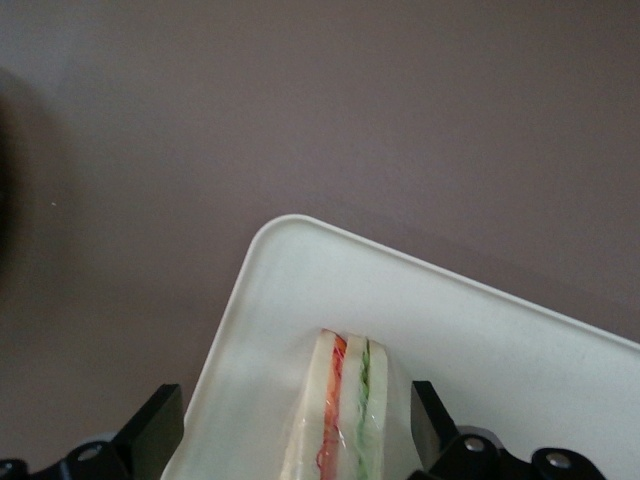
The range from the camera to pixel x=463, y=332 is 0.258 meters.
The range from the camera to the sandwich at x=342, y=421 is 0.220 meters.
For pixel x=541, y=150 versus pixel x=108, y=367, closer to the camera is pixel x=541, y=150.
In camera coordinates, pixel x=434, y=287 has a depth of 0.262 meters.
By my estimate, pixel x=617, y=293 is 0.248 meters from the camera.
